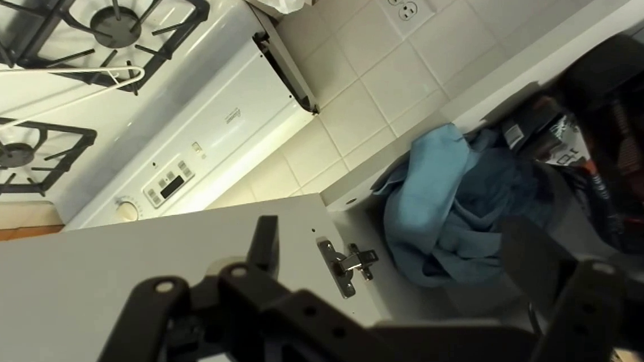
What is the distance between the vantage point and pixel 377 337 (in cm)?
8.1

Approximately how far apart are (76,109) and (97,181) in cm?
22.9

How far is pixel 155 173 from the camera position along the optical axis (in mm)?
882

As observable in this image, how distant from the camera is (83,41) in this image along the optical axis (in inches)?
28.70

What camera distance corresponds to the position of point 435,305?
57.0 centimetres

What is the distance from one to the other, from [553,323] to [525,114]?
0.420 m

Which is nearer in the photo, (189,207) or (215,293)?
(215,293)

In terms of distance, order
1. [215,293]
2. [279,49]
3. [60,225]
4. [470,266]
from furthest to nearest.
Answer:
1. [60,225]
2. [279,49]
3. [470,266]
4. [215,293]

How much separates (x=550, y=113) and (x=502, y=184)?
0.382 ft

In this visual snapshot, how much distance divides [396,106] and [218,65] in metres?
0.375

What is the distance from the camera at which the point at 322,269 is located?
42.7 cm

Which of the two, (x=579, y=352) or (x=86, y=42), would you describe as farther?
(x=86, y=42)

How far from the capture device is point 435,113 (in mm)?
432

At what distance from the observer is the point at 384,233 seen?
1.939 feet

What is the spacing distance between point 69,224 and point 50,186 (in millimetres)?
119

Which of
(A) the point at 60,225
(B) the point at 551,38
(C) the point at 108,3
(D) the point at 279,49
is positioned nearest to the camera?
(B) the point at 551,38

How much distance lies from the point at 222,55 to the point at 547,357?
2.809 ft

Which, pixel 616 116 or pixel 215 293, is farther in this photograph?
pixel 616 116

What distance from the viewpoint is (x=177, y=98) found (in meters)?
0.909

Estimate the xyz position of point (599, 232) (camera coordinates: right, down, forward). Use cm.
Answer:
(28.6, 5.3, 43.5)

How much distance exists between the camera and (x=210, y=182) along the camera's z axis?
839 millimetres

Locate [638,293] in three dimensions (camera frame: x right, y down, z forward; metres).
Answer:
(0.085, 0.030, 0.114)

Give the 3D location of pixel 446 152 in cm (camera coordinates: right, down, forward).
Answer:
(12.7, -2.9, 42.8)
